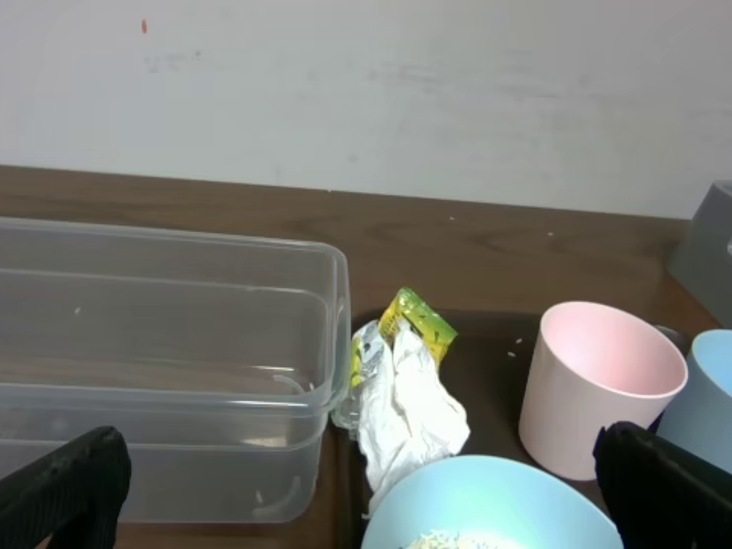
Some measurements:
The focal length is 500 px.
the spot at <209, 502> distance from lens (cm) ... 23.8
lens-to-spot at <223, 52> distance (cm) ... 52.6
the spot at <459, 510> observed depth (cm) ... 23.6
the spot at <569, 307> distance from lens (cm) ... 29.2
